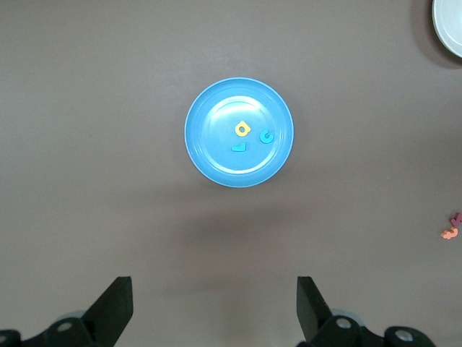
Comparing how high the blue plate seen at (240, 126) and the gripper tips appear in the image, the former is higher.
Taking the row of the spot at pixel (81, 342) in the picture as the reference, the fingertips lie above it.
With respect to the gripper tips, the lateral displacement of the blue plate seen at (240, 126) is 2.2 cm right.
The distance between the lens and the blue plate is 52.0 cm.
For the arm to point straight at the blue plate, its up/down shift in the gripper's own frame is 12.4 cm up.
